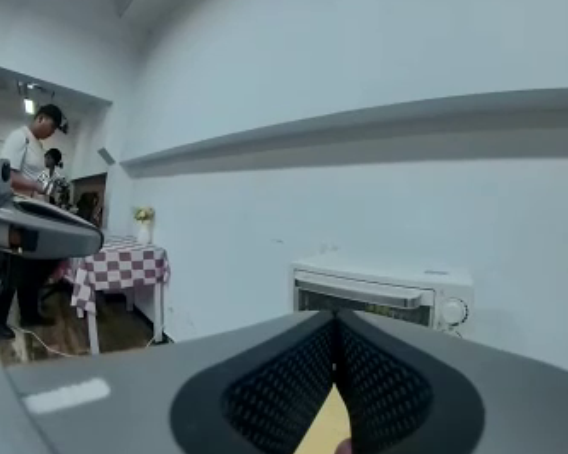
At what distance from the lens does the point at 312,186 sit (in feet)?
3.578

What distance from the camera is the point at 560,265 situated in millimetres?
488

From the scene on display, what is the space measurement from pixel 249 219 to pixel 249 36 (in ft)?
3.271

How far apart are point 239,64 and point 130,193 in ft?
7.321

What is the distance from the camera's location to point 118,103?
8.773ft

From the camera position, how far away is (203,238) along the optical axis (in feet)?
5.496

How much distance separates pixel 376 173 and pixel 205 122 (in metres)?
1.044

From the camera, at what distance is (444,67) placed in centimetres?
57.0

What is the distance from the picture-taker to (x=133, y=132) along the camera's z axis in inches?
95.66

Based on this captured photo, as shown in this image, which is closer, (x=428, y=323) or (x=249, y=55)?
(x=428, y=323)

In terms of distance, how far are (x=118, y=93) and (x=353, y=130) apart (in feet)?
10.031

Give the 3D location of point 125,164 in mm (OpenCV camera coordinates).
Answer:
(-1789, -636, 2709)

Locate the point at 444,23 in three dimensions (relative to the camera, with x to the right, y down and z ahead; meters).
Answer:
(0.480, -0.636, 0.552)

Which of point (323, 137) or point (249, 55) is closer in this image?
point (323, 137)

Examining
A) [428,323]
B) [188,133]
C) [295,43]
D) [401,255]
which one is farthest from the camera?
[188,133]

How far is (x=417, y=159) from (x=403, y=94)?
235 millimetres

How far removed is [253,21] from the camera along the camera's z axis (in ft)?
3.925

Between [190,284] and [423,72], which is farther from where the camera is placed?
[190,284]

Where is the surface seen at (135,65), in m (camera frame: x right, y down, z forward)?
(-1.920, -1.883, 2.703)

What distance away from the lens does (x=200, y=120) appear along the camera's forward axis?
146.9 cm

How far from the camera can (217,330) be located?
5.205 feet

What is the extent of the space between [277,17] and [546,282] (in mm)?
1582

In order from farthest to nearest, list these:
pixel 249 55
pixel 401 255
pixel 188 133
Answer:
pixel 188 133
pixel 249 55
pixel 401 255
